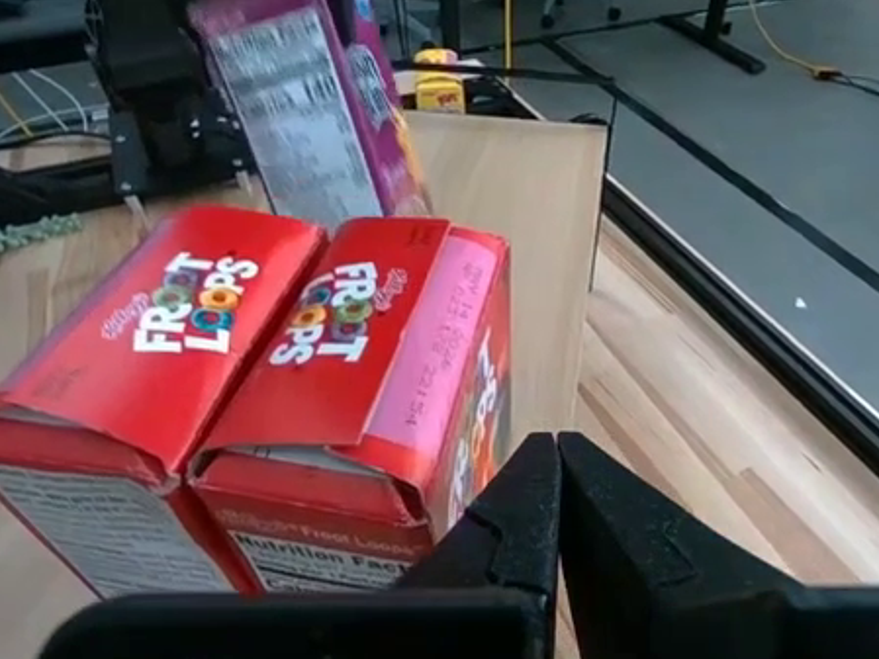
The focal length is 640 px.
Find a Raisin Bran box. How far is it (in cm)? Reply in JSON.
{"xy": [300, 63], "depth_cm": 19.8}
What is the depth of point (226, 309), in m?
0.122
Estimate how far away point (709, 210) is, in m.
2.221
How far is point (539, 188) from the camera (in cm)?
38.9
